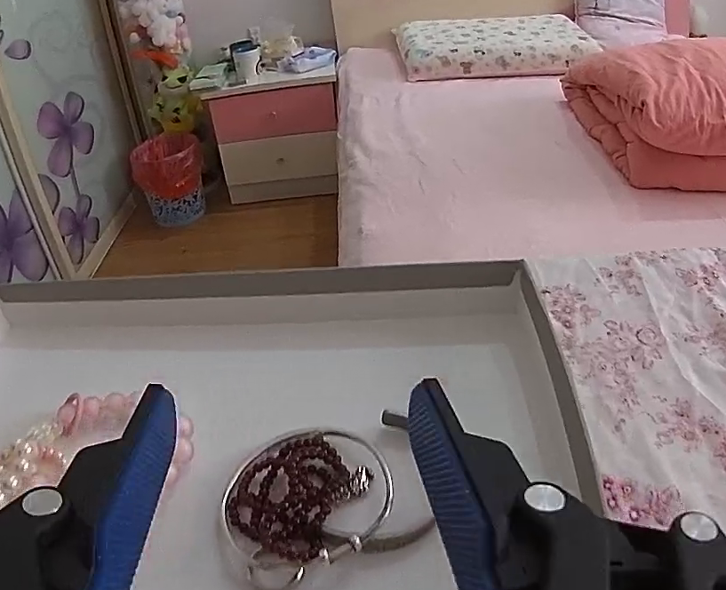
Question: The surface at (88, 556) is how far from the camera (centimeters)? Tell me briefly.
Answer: The range from the camera to the surface at (88, 556) is 6.4 cm.

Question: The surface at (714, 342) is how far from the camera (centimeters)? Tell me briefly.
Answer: The range from the camera to the surface at (714, 342) is 25.3 cm.

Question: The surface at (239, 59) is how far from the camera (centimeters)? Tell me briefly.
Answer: The range from the camera to the surface at (239, 59) is 173.5 cm.

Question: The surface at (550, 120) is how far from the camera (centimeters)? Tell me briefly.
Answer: The range from the camera to the surface at (550, 120) is 125.9 cm.

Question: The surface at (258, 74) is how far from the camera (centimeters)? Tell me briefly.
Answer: The range from the camera to the surface at (258, 74) is 173.5 cm.

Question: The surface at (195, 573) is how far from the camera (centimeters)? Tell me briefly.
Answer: The range from the camera to the surface at (195, 573) is 18.2 cm.

